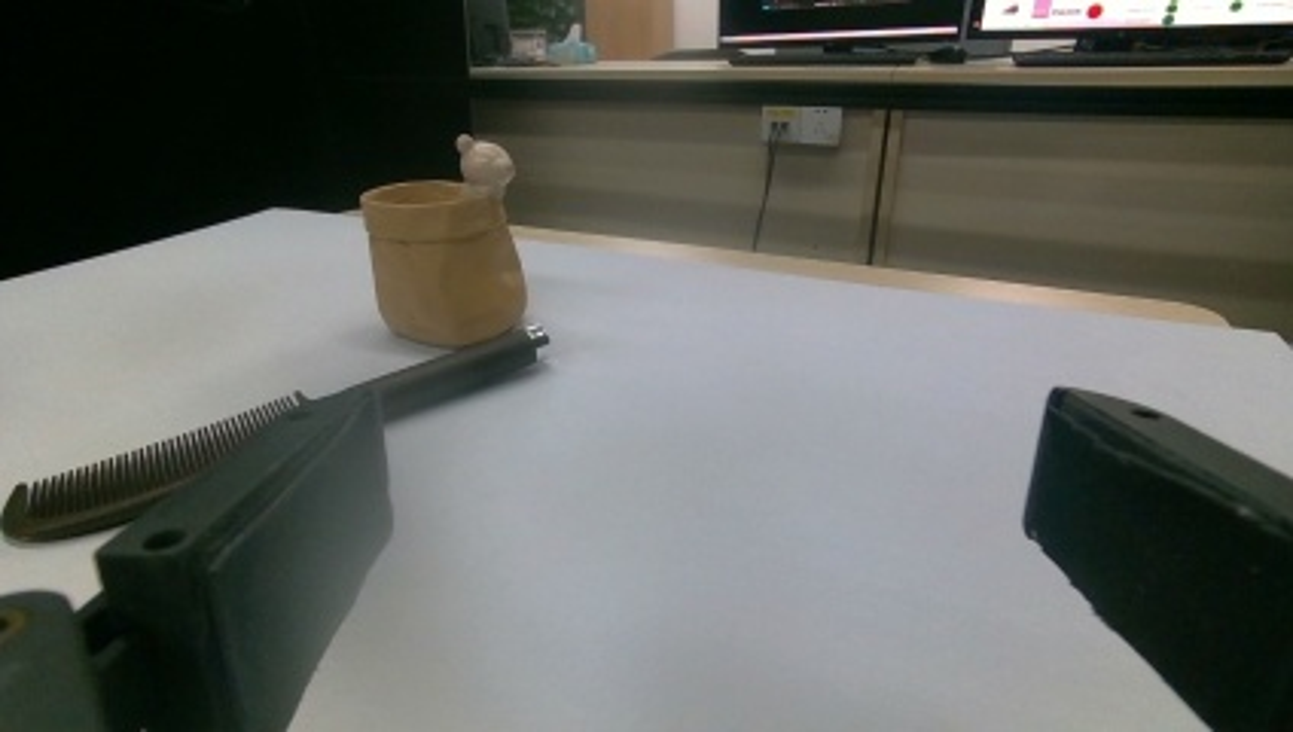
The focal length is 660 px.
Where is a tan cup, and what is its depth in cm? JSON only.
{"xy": [443, 248], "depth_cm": 33.7}
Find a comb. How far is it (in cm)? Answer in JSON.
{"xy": [83, 501], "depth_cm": 23.9}
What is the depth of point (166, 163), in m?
0.767
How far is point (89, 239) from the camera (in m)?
0.699
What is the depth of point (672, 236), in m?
1.698
